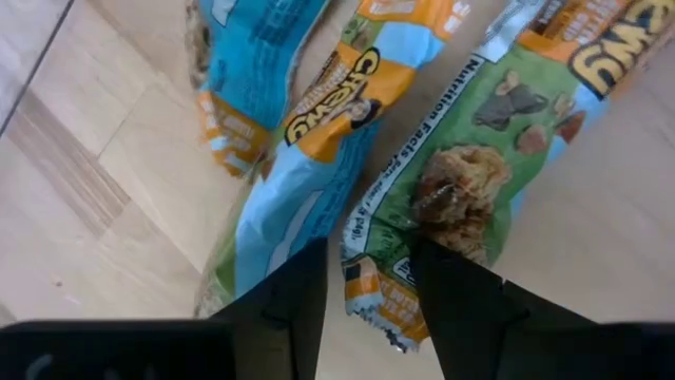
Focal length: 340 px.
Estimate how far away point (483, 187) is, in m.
0.086
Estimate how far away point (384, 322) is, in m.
0.097
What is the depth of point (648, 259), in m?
0.094
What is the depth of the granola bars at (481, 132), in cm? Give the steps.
Actual span ≈ 3.1 cm
Opposite edges: (439, 101), (536, 174)
Span in the image = √((536 − 439)² + (174 − 101)²) = 121 px
Depth = focal length × actual span / span in the image = 340 × 3.1 / 121 = 8.7 cm
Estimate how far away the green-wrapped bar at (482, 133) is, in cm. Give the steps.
Actual span ≈ 3.1 cm
Opposite edges: (438, 100), (536, 175)
Span in the image = √((536 − 438)² + (175 − 100)²) = 123 px
Depth = focal length × actual span / span in the image = 340 × 3.1 / 123 = 8.6 cm
